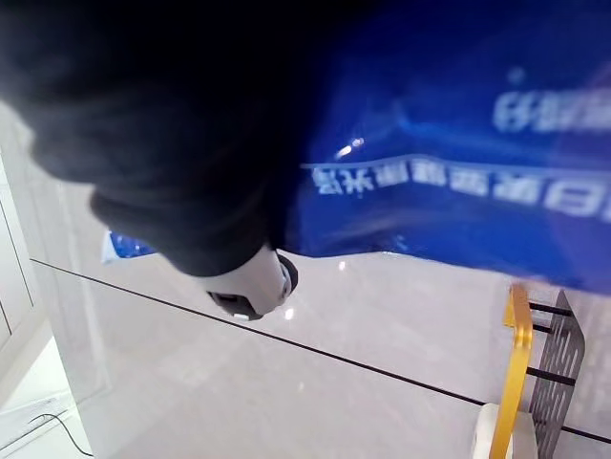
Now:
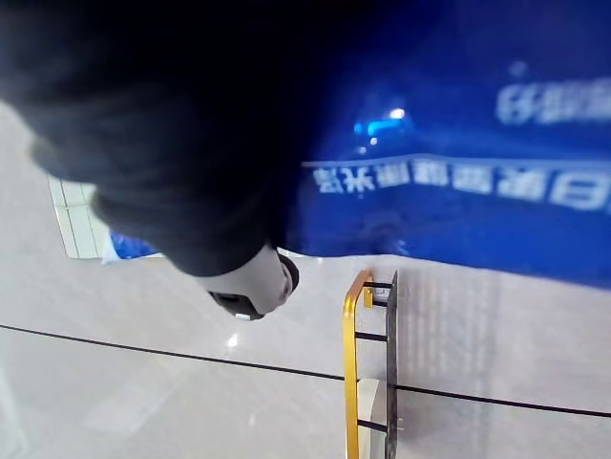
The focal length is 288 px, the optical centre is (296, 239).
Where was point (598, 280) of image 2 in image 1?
on the gripper
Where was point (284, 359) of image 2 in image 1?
[388, 364]
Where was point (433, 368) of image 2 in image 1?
[580, 406]
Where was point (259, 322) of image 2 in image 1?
[365, 321]
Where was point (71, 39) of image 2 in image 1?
on the gripper
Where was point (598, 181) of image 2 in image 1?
moved
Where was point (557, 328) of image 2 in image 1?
out of view
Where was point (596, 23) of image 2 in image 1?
on the gripper
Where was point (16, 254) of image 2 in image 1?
hidden
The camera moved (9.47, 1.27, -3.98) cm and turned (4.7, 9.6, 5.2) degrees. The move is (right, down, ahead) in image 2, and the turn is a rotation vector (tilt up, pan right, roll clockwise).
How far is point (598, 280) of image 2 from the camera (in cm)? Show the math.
Match in image 1: it moves with the camera, so can't triangulate
Estimated depth ≈ 5.6 cm
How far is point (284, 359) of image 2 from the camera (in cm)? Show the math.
Match in image 1: (388, 364)
Lens distortion: small
With the camera's turn undone = (388, 364) rotated by (-4.7, -9.6, -5.2) degrees = (351, 380)
Shift in x = 351 - 284 = 67 px
Pixels from centre = 351 - 296 = 55 px
Depth = (focal length × move right - pixels from centre × move ahead) / shift = (288 × 9.47 - 55 × (-3.98)) / 67 = (2727.36 - (-218.9)) / 67 = 2946.26 / 67 = 44.0 cm
